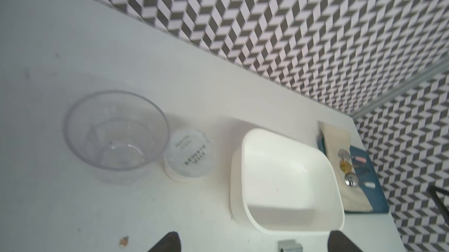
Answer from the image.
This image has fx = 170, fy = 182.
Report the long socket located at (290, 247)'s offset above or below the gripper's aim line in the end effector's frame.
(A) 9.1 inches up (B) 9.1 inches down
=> B
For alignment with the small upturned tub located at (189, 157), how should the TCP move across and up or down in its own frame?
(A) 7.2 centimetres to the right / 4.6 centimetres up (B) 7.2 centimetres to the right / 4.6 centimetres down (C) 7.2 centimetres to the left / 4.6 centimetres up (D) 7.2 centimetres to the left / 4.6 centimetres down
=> D
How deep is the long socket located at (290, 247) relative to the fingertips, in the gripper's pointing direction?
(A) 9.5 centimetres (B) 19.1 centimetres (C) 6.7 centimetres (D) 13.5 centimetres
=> D
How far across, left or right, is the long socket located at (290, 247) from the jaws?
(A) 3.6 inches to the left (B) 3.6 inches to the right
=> B
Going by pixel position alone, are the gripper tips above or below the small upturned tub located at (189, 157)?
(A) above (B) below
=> B
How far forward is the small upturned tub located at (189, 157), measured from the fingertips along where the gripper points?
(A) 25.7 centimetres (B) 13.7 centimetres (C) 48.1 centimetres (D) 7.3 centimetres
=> B
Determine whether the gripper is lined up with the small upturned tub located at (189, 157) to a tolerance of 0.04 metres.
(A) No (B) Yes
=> A
